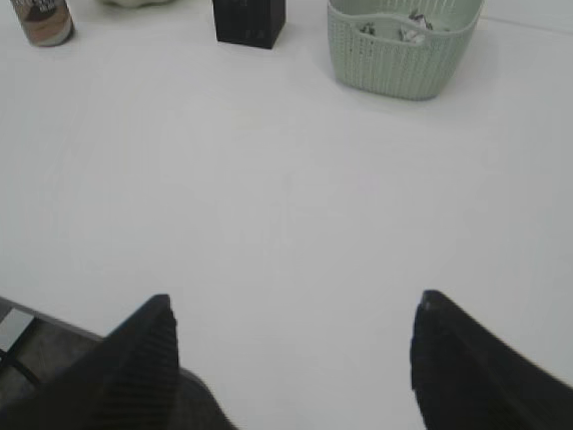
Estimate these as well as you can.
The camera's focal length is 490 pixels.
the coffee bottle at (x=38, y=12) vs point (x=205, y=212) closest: Point (x=205, y=212).
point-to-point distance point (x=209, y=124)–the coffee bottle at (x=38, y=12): 254 mm.
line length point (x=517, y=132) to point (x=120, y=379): 508 mm.
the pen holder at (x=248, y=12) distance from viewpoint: 574 mm.
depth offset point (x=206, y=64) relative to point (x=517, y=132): 81 mm.
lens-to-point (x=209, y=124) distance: 515 mm.
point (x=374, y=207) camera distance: 441 mm.
